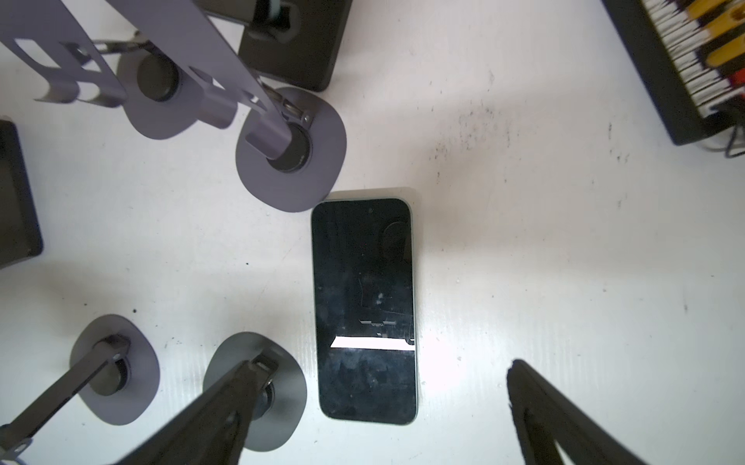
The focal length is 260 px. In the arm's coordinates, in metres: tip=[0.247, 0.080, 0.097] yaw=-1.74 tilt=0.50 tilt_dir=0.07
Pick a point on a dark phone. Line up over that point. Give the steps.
Dark phone: pixel (365, 310)
Going straight down, the gripper lands at: (395, 305)
Offset right in the image ≈ -0.022 m
Offset up in the image ≈ -0.005 m
Image right, in the arm's axes = (cos(yaw), sin(yaw)) = (cos(-1.74), sin(-1.74)) = (-0.168, -0.986)
Image up, in the arm's axes = (-sin(yaw), cos(yaw)) = (0.986, -0.168)
Move = offset right × image right + offset up × image up = -0.022 × (-0.168, -0.986) + (-0.005) × (0.986, -0.168) = (-0.001, 0.023) m
New position = tip + move = (0.247, 0.080) + (-0.001, 0.023) = (0.246, 0.103) m
Distance to move = √((-0.001)² + 0.023²) = 0.023 m
Lined up before moving (within 0.02 m)? 0.023 ≥ 0.02, so no
